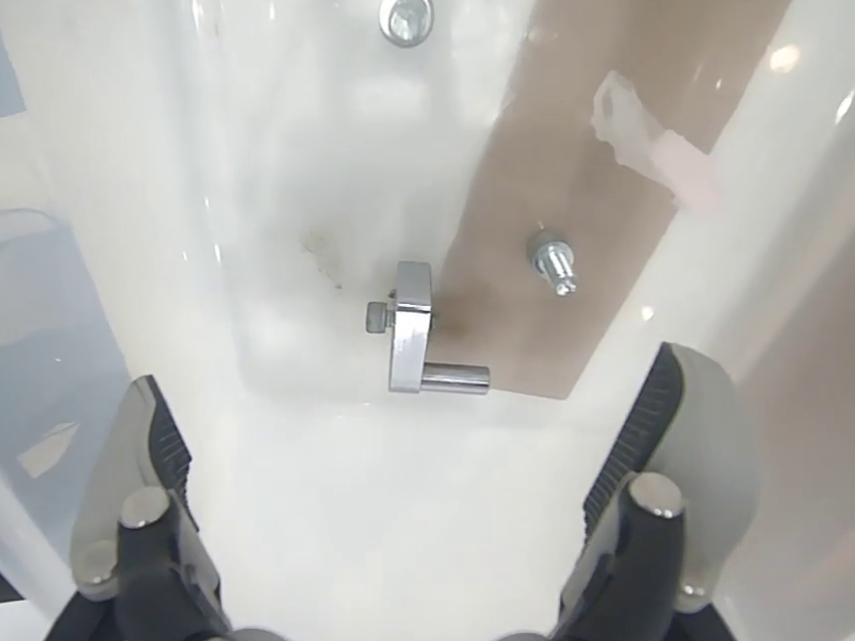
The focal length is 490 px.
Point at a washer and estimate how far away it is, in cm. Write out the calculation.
Pixel: (405, 13)
Edge pixels: (379, 15), (433, 15)
Span in the image = 433 − 379 = 54 px
True span ≈ 1.3 cm
Distance from the camera = focal length × true span ÷ span in the image = 490 × 1.3 ÷ 54 = 11.8 cm
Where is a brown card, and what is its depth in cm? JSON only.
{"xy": [591, 43], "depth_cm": 11.6}
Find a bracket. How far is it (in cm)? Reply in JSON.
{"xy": [414, 325], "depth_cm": 14.5}
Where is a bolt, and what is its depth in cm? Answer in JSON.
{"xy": [552, 260], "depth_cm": 14.3}
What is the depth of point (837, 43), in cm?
11.4
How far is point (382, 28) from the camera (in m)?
0.11
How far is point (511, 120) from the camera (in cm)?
12.8
